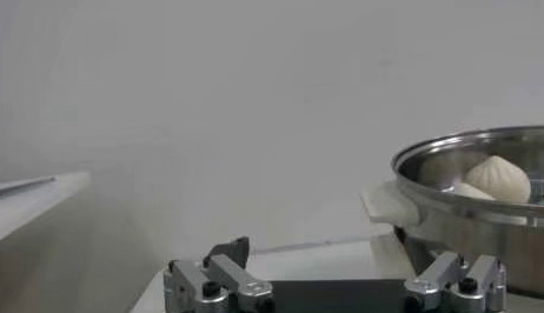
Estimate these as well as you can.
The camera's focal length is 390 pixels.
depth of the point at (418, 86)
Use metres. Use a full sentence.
The point at (418, 86) appears at a camera distance of 0.661 m.
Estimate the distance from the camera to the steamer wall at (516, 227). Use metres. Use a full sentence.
Measured from the camera, the steamer wall at (516, 227) is 0.263 m away.
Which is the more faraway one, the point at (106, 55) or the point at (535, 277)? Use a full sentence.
Between the point at (106, 55) and the point at (535, 277), the object deeper in the scene is the point at (106, 55).
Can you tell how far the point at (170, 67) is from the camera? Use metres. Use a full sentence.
Measured from the camera, the point at (170, 67) is 0.679 m away.
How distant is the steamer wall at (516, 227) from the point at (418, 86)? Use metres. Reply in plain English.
Straight-line distance, the point at (418, 86) to the steamer wall at (516, 227): 0.443 m.
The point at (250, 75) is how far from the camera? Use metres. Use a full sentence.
In camera coordinates, the point at (250, 75) has a depth of 0.674 m.
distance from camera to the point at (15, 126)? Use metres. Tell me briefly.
The point at (15, 126) sits 0.719 m from the camera.
